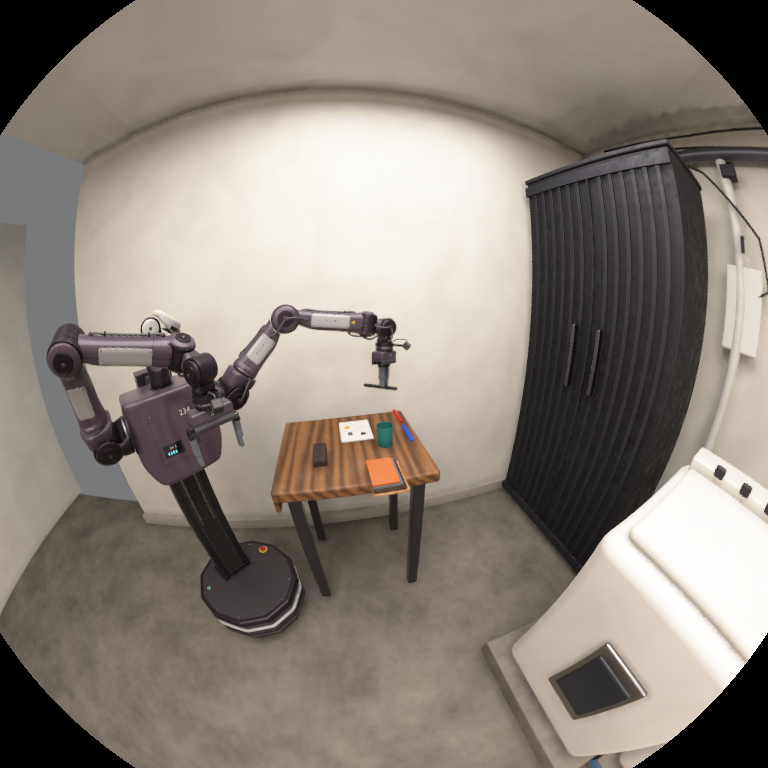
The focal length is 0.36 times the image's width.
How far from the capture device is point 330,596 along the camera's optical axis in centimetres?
114.4

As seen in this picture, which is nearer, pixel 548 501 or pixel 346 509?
pixel 548 501

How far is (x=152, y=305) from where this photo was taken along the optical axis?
1061 mm

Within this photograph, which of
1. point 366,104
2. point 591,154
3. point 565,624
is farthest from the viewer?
point 591,154

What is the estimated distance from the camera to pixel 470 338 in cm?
150.8

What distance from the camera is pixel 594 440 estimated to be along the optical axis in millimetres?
1071

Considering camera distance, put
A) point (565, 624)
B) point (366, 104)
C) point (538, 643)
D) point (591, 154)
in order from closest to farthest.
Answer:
point (565, 624) < point (538, 643) < point (366, 104) < point (591, 154)

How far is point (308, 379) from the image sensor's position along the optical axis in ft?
4.554

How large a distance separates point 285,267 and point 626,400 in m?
1.678

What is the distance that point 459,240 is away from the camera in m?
1.311

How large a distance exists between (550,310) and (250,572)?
207.9cm

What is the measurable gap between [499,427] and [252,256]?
181.3cm

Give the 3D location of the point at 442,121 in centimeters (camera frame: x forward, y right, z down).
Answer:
(104.3, 33.5, -150.2)

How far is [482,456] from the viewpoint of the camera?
1820 mm

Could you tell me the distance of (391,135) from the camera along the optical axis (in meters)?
1.041

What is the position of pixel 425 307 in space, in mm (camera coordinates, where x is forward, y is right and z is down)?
(1396, 217, -401)

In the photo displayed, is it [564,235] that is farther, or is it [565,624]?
[564,235]

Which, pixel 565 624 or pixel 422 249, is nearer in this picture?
pixel 565 624

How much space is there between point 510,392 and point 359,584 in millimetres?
1497

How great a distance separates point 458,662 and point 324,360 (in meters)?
1.633

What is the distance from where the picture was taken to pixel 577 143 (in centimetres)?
108.5

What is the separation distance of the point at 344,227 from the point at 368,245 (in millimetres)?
150

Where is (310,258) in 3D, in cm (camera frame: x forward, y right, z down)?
(119.7, -35.2, -60.2)
